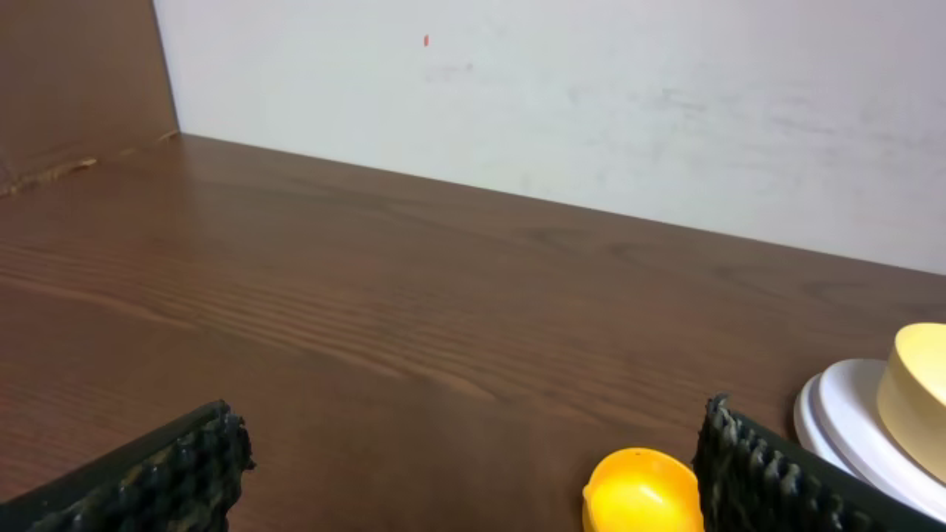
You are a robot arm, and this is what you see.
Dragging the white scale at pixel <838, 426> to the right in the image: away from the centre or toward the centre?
Away from the centre.
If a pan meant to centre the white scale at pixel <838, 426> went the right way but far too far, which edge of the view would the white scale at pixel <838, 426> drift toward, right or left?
Left.
